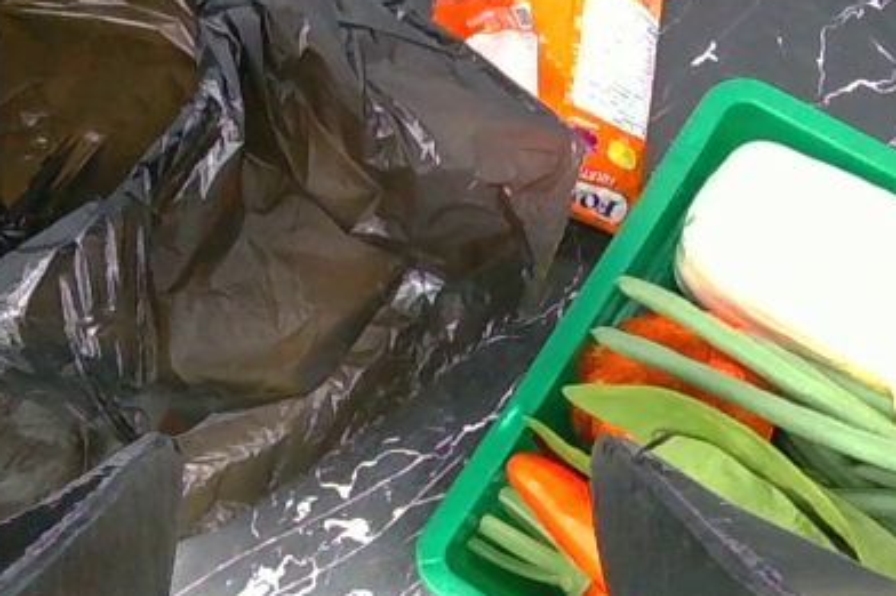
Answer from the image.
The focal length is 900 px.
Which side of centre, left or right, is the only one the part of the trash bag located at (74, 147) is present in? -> left
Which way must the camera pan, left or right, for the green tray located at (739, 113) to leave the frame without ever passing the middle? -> left
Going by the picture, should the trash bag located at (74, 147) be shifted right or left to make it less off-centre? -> right
